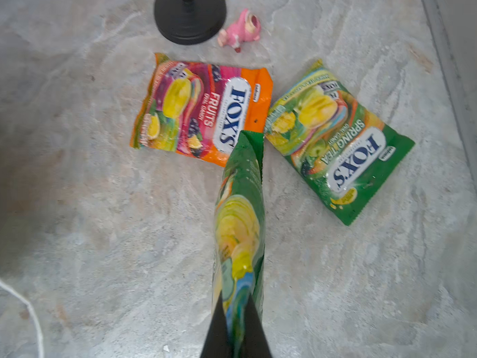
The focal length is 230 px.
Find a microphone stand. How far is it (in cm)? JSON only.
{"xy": [202, 19], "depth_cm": 34.7}
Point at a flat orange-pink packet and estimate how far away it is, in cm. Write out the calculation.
Pixel: (202, 111)
Endpoints: (145, 96), (265, 122)
Apparent size = √((265 - 145)² + (122 - 96)²) = 123 px
Physical size ≈ 15.8 cm
Depth = focal length × physical size / apparent size = 230 × 15.8 / 123 = 29.5 cm
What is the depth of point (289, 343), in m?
0.252
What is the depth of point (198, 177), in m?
0.301
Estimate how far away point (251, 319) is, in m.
0.073
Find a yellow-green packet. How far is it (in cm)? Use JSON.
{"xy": [340, 142], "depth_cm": 27.8}
